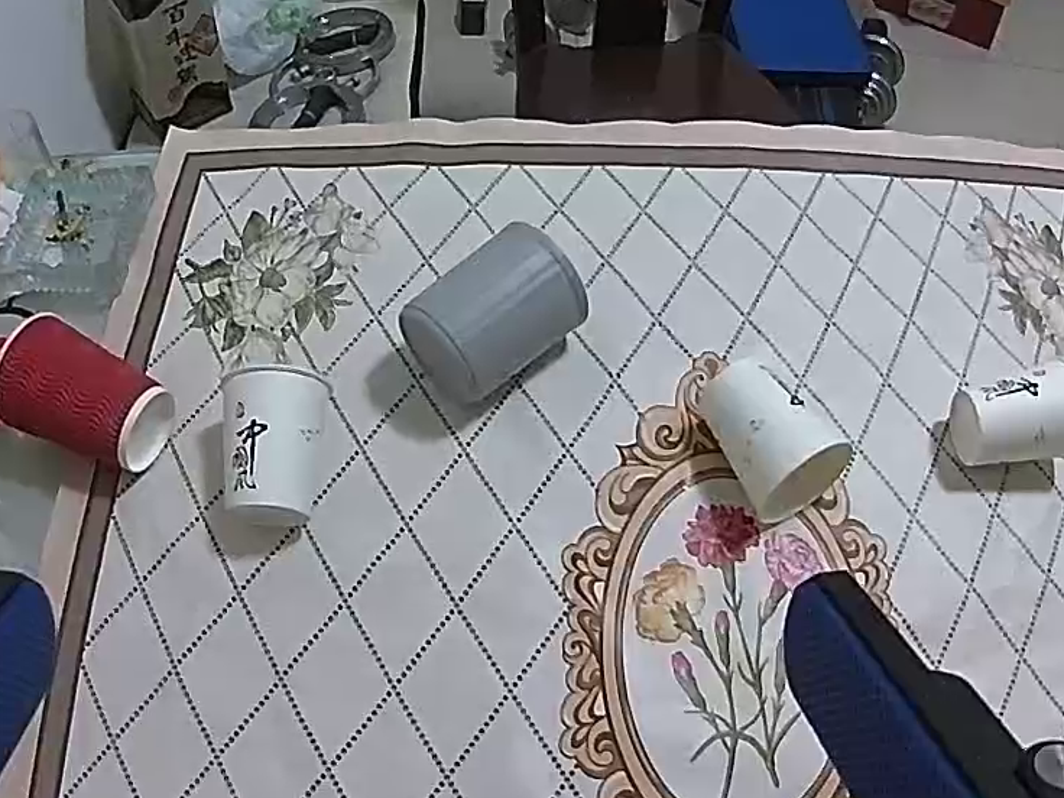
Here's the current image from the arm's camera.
Question: Which side of the frame, left or right, would you cut away to lose the white paper cup at (1022, 417) while keeping the red cup at (58, 383)?
Answer: right

Question: Hauling the red cup at (58, 383) over to the white paper cup at (1022, 417), which side of the red cup at (58, 383) is the trailing side, right or left?
Answer: left

